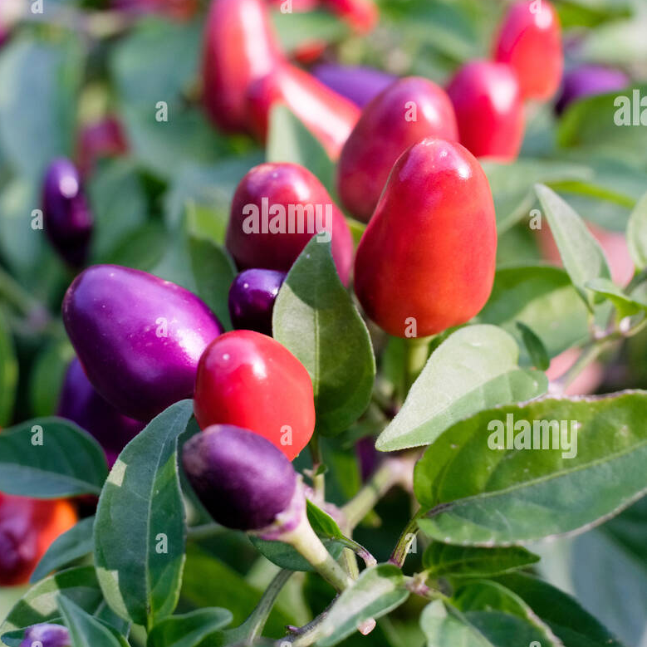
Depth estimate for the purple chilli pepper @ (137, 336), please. approx. 19.5 cm
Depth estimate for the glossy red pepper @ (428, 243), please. approx. 19.3 cm
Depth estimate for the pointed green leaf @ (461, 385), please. approx. 19.3 cm
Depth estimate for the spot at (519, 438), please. approx. 18.5 cm
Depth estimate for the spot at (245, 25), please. approx. 28.7 cm
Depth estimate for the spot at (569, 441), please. approx. 18.4 cm
